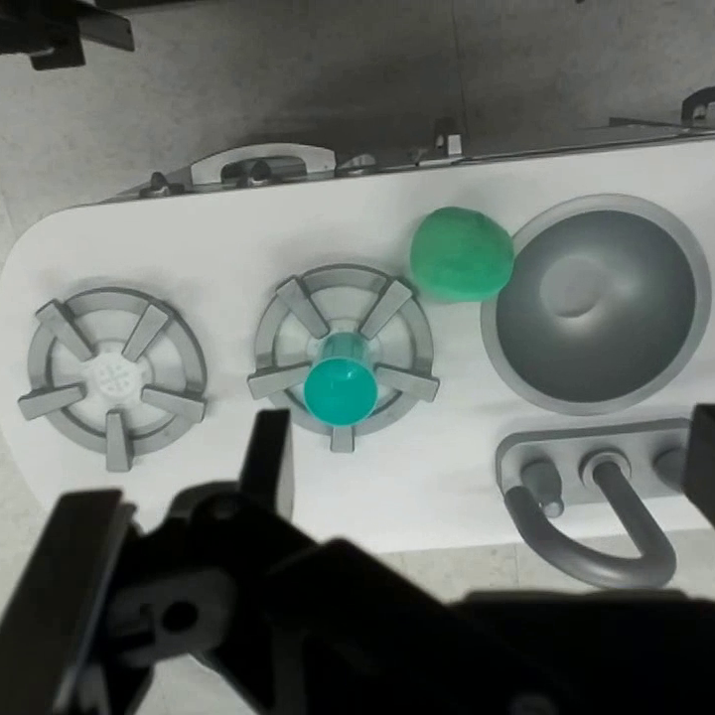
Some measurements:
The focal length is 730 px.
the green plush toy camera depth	0.492 m
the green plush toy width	0.072 m
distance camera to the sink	0.550 m
